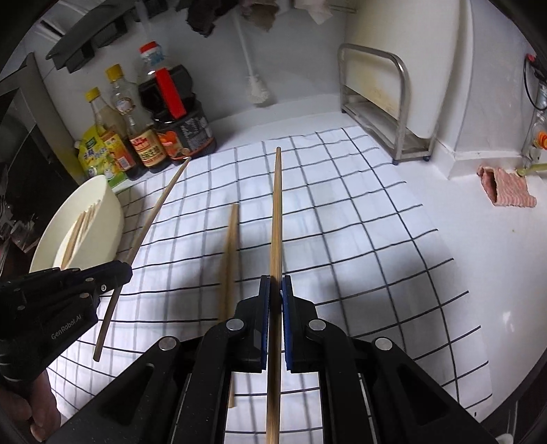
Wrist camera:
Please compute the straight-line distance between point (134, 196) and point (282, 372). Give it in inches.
roughly 15.5 inches
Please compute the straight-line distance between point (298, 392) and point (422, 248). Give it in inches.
roughly 7.2 inches
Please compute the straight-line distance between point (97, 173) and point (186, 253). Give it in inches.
roughly 16.2 inches
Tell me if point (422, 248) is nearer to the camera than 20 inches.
yes
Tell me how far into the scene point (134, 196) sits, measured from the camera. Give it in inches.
I'd say 14.0 inches.
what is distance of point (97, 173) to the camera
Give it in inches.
Roughly 15.7 inches.
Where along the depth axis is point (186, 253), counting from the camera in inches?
The depth is 9.8 inches.
